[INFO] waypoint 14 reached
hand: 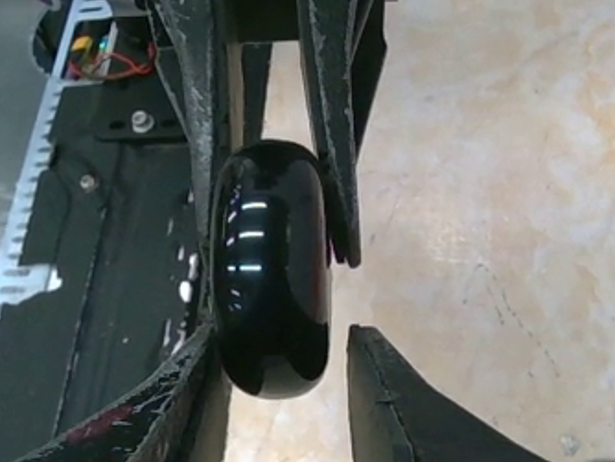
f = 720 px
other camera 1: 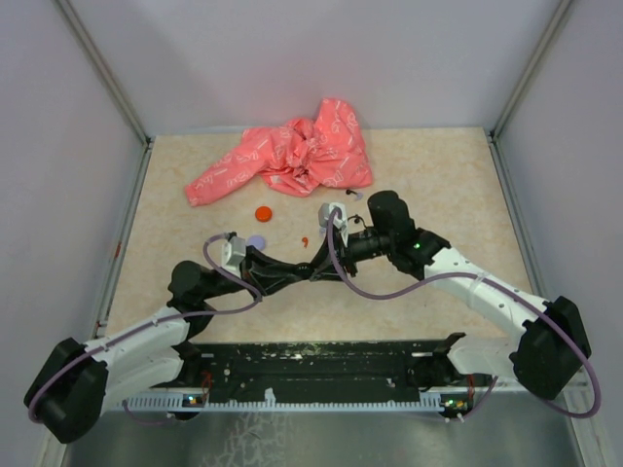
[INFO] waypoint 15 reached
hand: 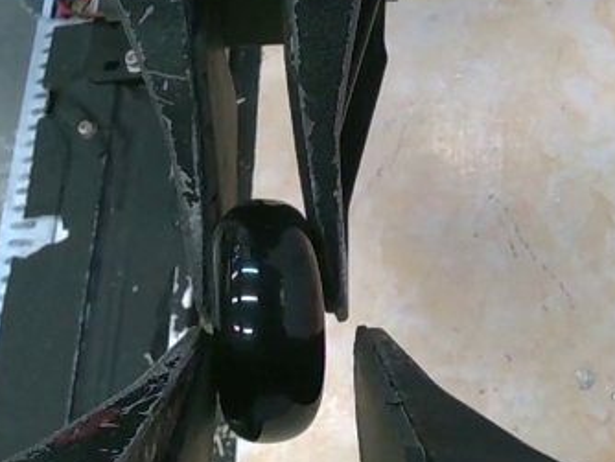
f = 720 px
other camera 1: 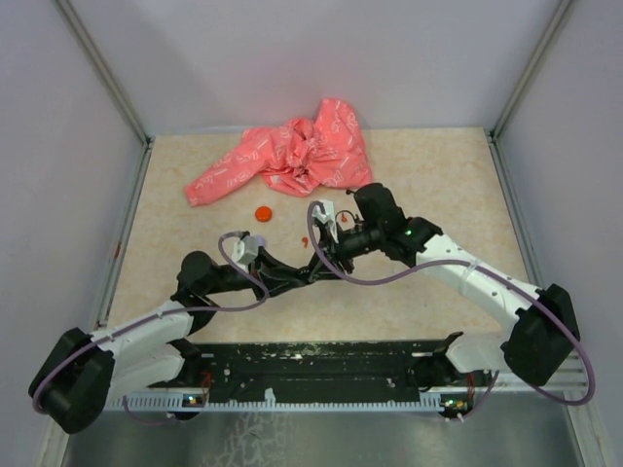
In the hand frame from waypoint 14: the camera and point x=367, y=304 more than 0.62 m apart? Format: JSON {"estimate": false}
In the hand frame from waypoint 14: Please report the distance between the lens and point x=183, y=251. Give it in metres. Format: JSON {"estimate_m": 0.415}
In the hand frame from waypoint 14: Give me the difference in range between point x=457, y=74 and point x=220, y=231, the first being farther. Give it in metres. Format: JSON {"estimate_m": 0.308}
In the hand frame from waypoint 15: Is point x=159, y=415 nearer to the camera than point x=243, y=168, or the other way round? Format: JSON {"estimate": "point x=159, y=415"}
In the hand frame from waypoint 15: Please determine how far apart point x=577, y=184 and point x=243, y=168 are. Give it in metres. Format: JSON {"estimate_m": 0.175}
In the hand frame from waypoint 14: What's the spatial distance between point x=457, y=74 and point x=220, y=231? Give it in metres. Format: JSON {"estimate_m": 0.338}
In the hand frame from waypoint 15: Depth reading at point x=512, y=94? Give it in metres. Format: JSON {"estimate_m": 0.373}
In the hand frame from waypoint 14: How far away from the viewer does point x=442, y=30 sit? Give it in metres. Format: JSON {"estimate_m": 0.447}
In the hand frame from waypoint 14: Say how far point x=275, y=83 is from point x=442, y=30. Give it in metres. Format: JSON {"estimate_m": 0.109}
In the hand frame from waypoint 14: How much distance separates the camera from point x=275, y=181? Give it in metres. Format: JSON {"estimate_m": 0.124}
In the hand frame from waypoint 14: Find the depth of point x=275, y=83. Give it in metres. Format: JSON {"estimate_m": 0.456}
